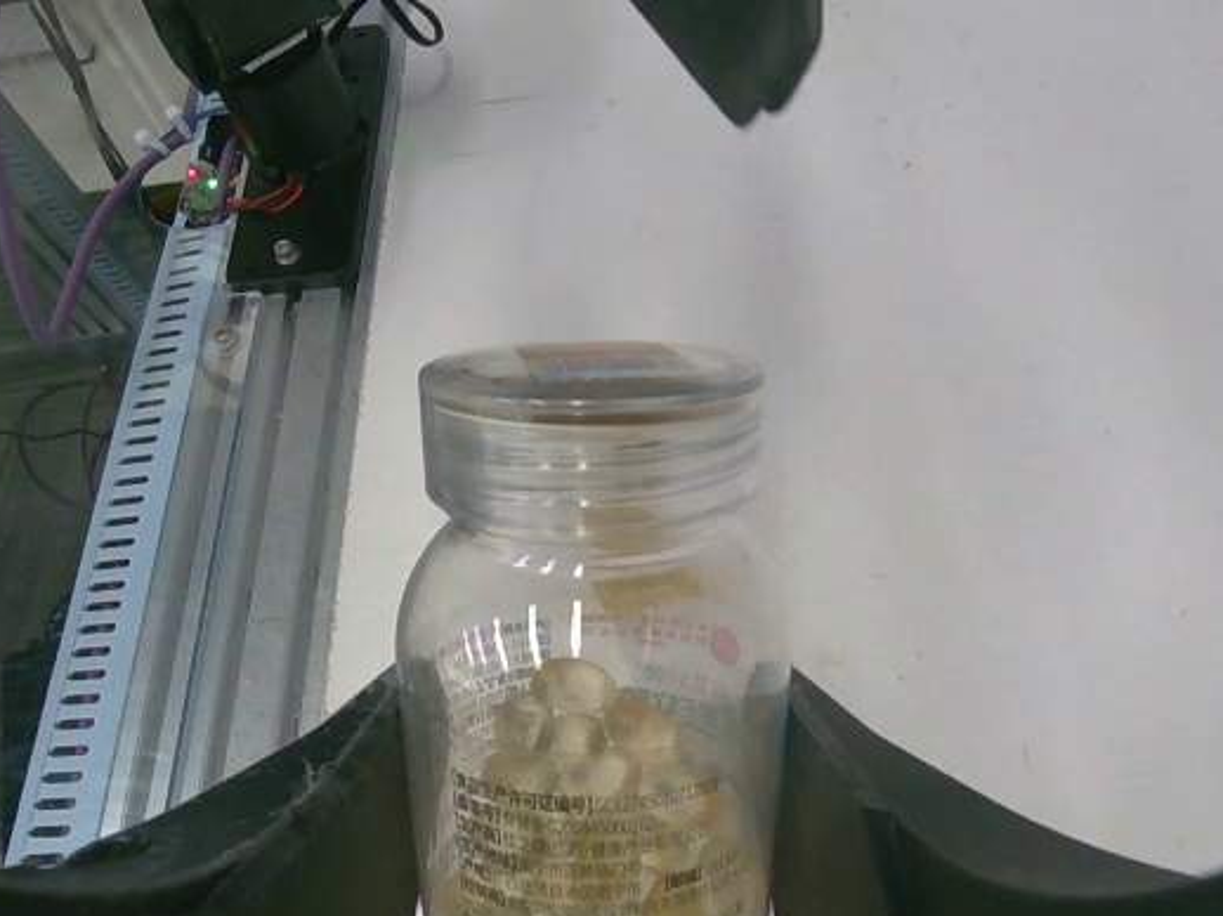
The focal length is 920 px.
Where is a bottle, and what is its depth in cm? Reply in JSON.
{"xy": [596, 659], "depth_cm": 9.8}
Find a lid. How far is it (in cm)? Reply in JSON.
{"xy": [544, 435], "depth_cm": 9.0}
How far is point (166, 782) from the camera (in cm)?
37.0
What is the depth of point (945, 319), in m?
0.415
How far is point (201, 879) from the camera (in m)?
0.065
